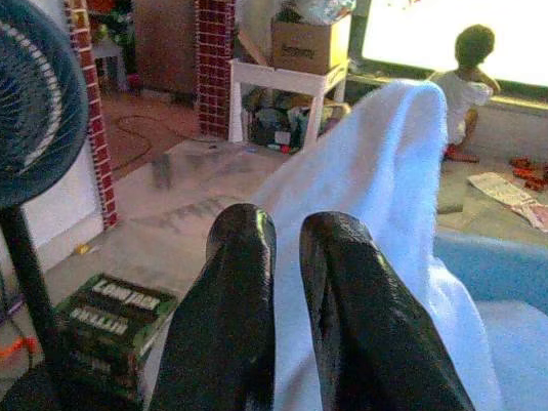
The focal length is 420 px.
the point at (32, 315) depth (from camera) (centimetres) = 73.7
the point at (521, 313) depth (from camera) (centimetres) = 32.5
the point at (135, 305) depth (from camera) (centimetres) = 95.5
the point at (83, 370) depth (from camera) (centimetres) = 90.2
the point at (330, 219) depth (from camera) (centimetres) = 9.0
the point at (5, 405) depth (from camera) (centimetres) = 86.4
